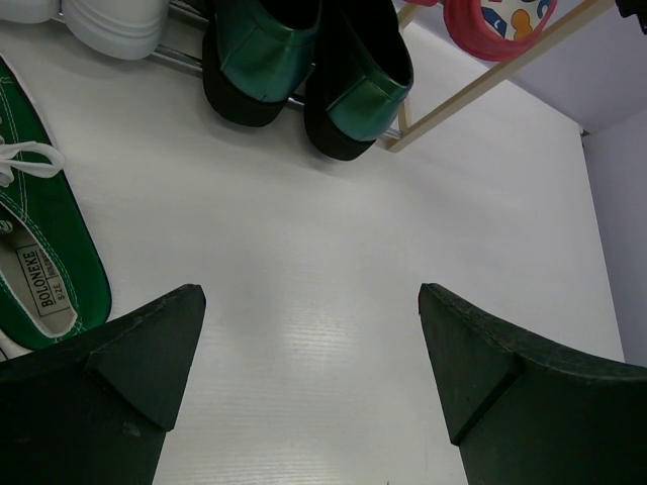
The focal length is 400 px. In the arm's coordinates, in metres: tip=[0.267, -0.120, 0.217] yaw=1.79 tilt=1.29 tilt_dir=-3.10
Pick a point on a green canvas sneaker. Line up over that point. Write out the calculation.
Green canvas sneaker: pixel (55, 292)
Spot straight below the gripper: (185, 345)
Gap right in the picture ≈ -0.093 m
Gap up in the picture ≈ 0.027 m
Picture right, in the arm's axes = (cos(yaw), sin(yaw)) = (cos(1.79), sin(1.79)) = (-0.217, 0.976)
Picture up, in the arm's axes = (-sin(yaw), cos(yaw)) = (-0.976, -0.217)
Move = gap right × picture right + gap up × picture up = -0.093 × (-0.217, 0.976) + 0.027 × (-0.976, -0.217) = (-0.006, -0.097) m
Target = tip + move = (0.267, -0.120) + (-0.006, -0.097) = (0.261, -0.217) m
Length of the move = √((-0.006)² + (-0.097)²) = 0.097 m
Lined up already (within 0.02 m)? 0.097 ≥ 0.02, so no
